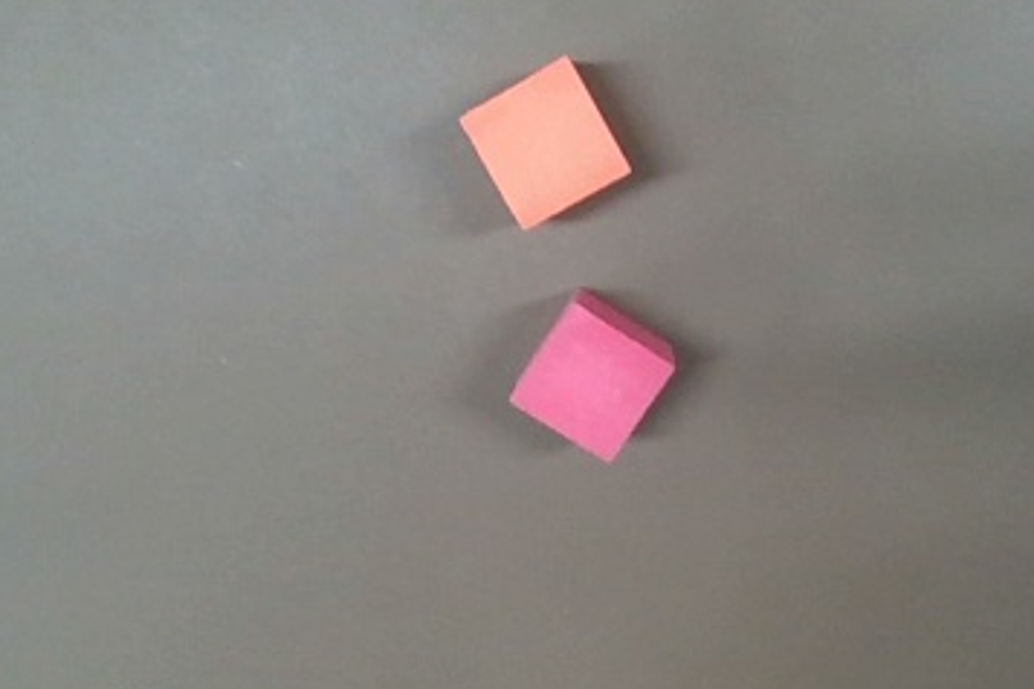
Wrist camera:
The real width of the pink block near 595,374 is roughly 6 cm.
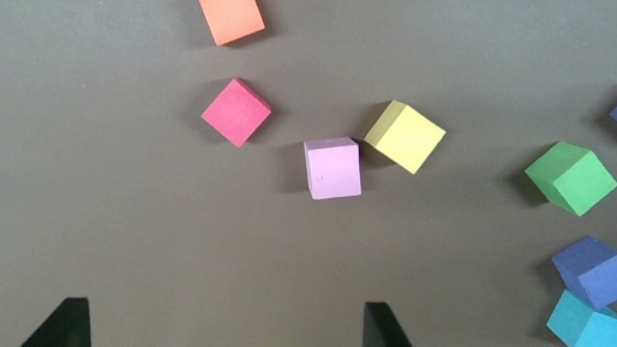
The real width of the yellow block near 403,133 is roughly 8 cm.
